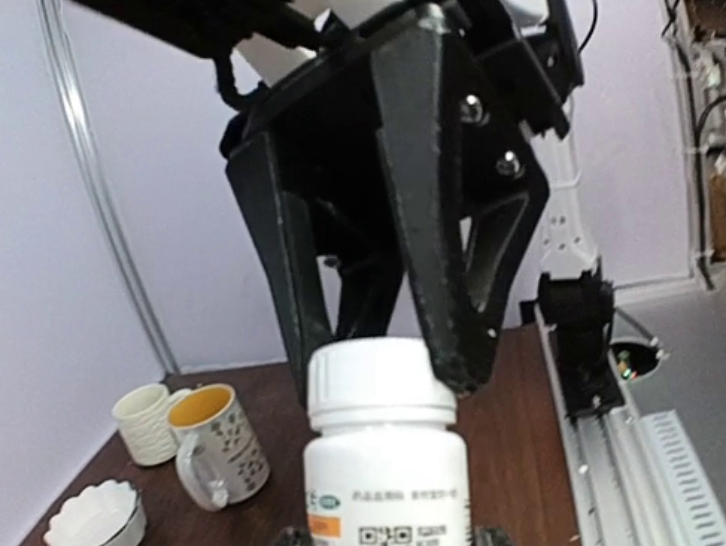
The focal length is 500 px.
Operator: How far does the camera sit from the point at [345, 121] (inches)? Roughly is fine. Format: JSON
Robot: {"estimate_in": 5}
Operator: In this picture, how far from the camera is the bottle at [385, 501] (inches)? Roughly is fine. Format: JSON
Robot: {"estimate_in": 3}
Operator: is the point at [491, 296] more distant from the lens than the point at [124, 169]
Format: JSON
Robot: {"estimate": false}
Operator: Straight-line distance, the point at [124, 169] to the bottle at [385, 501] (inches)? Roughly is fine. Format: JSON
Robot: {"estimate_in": 37}
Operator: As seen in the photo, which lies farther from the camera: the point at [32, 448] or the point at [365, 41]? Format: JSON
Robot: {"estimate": "point at [32, 448]"}
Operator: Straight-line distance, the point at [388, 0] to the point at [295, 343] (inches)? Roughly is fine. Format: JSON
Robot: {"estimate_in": 4}
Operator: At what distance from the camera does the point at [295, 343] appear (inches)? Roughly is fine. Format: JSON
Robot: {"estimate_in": 4}
